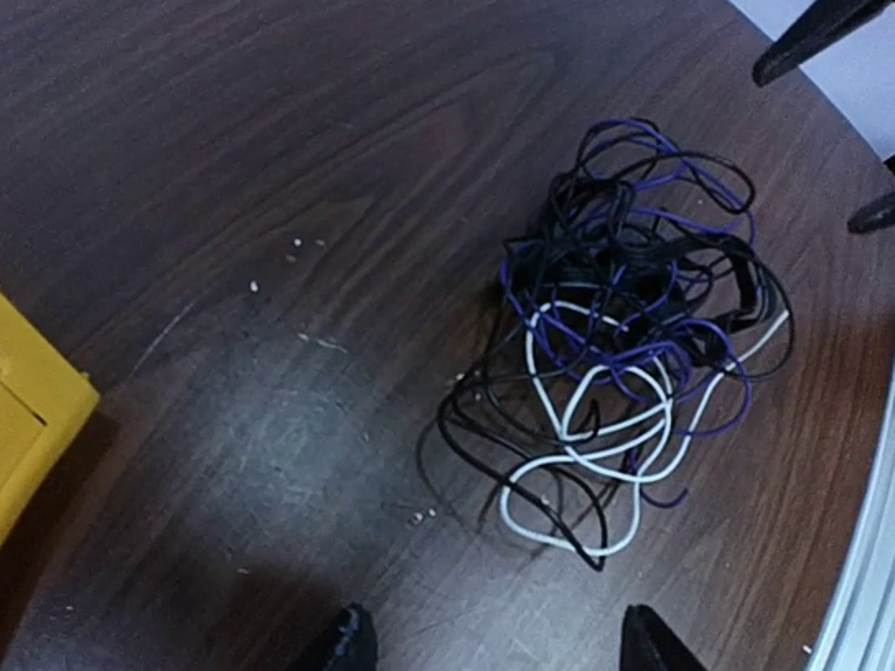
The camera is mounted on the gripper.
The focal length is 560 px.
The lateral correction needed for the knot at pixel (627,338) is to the right.
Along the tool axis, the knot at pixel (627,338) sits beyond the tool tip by 10.9 cm.
